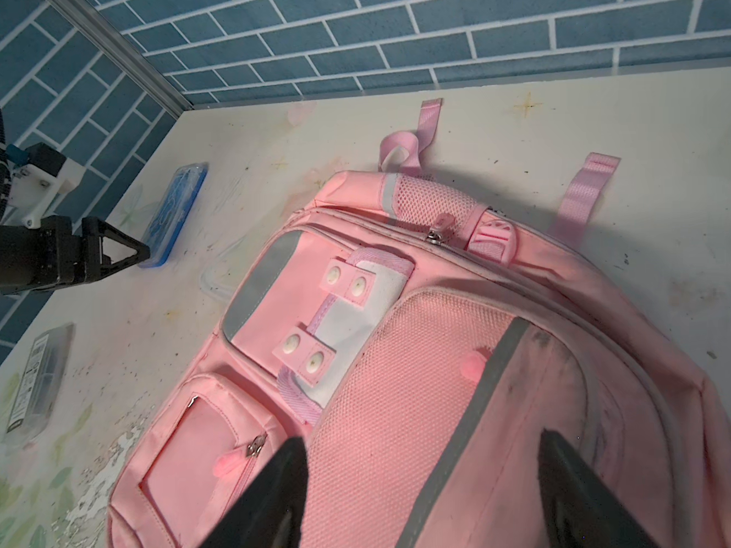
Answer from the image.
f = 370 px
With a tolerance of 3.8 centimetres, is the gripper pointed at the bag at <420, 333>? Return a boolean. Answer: False
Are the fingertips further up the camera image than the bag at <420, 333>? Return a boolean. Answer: False
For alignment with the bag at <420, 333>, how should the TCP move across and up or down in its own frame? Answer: Right: 0.5 centimetres / down: 5.5 centimetres
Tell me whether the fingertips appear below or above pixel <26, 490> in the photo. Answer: Above
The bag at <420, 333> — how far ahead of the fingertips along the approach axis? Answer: 10.9 centimetres
